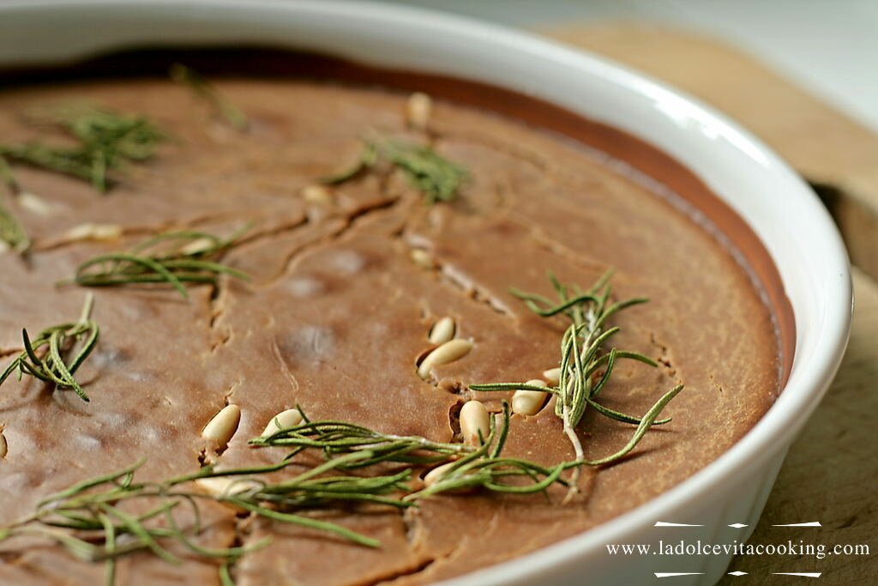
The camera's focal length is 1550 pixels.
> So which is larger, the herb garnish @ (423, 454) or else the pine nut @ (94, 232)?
herb garnish
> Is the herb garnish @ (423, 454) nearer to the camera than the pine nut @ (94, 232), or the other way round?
herb garnish
